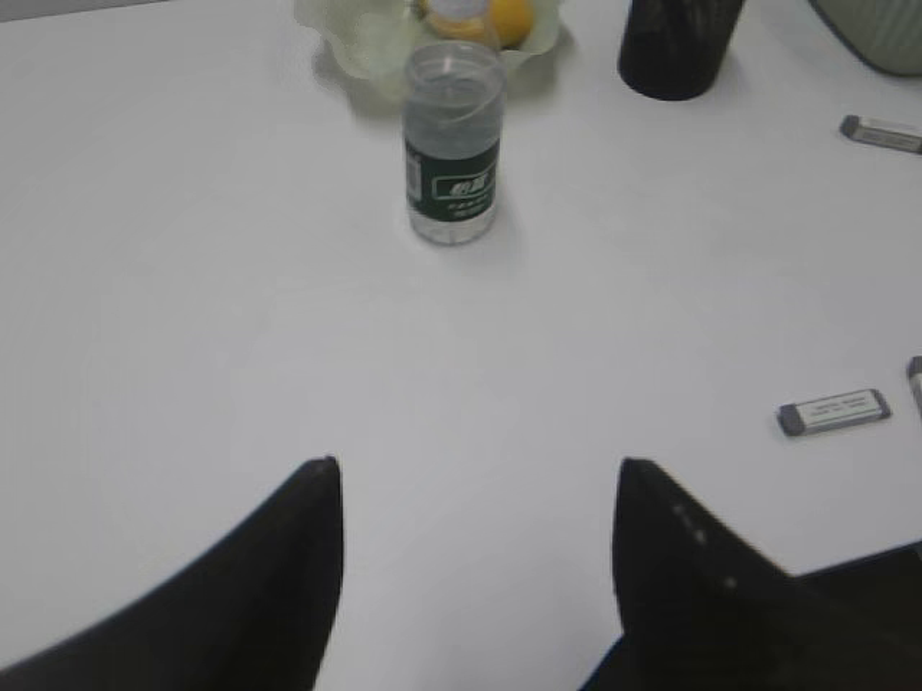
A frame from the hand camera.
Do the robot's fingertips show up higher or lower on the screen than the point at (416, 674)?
The robot's fingertips are higher in the 2D image.
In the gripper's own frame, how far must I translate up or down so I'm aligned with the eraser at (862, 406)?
The gripper should go 11.0 centimetres down.
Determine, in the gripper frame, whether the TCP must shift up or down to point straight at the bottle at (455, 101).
Go up.
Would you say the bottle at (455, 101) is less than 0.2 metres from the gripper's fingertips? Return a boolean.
False
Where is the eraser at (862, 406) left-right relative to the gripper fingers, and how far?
Just about 21.7 centimetres right.
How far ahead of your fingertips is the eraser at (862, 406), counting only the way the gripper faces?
Roughly 25.4 centimetres.
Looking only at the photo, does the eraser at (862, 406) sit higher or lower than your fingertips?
The eraser at (862, 406) is higher in the photo.
